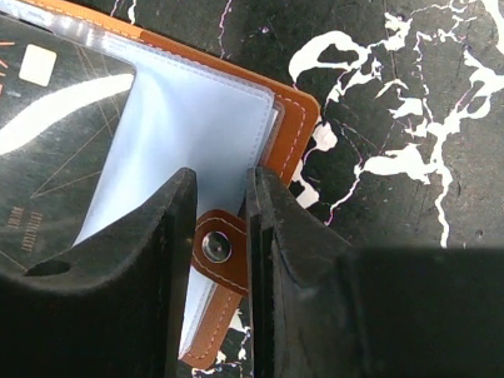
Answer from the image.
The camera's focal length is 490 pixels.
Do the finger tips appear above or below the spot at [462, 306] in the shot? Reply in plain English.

The finger tips appear above the spot at [462, 306] in the shot.

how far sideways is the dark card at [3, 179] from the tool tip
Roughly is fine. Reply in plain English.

The lateral offset of the dark card at [3, 179] from the gripper fingertips is 3 in to the left.

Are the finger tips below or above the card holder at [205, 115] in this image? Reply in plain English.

The finger tips appear below the card holder at [205, 115] in the image.

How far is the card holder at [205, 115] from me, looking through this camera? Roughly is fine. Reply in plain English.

From the lens, the card holder at [205, 115] is about 6 in away.

